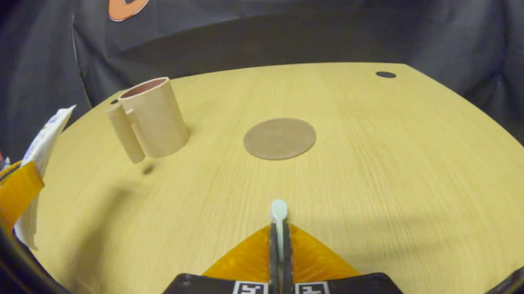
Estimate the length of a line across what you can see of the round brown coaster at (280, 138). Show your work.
True size ≈ 9.0 cm
Edges: (243, 138), (316, 138)
Size in the image = 316 - 243 = 73 px
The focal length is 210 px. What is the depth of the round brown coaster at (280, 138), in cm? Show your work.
Distance = focal length * true size / size in the image = 210 * 9.0 / 73 = 25.9 cm
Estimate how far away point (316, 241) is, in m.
0.11
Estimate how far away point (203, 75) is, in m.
0.61
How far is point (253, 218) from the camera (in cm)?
15.7
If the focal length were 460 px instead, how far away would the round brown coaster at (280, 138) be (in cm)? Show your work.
Distance = focal length * true size / size in the image = 460 * 9.0 / 73 = 56.7 cm
